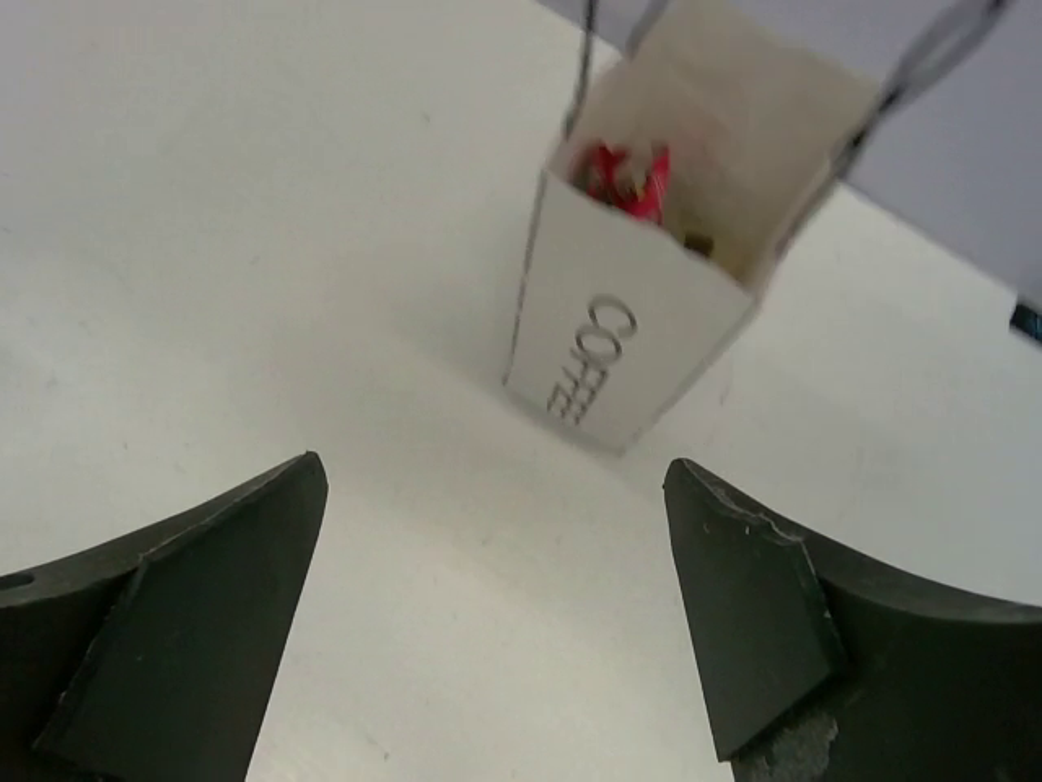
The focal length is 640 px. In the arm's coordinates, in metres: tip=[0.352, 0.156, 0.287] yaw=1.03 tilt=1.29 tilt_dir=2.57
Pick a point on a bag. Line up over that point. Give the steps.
Bag: pixel (627, 313)
Going straight down, the gripper lands at: (464, 595)
Gap right in the image ≈ 0.062 m
Gap up in the image ≈ 0.104 m
Image right, in the arm's axes = (cos(yaw), sin(yaw)) = (cos(1.03), sin(1.03)) = (0.515, 0.857)
Image up, in the arm's axes = (-sin(yaw), cos(yaw)) = (-0.857, 0.515)
Move = gap right × image right + gap up × image up = 0.062 × (0.515, 0.857) + 0.104 × (-0.857, 0.515) = (-0.057, 0.107) m
New position = tip + move = (0.352, 0.156) + (-0.057, 0.107) = (0.295, 0.263) m
Distance to move = √((-0.057)² + 0.107²) = 0.121 m
Lined up to begin with (within 0.02 m)? 0.121 ≥ 0.02, so no
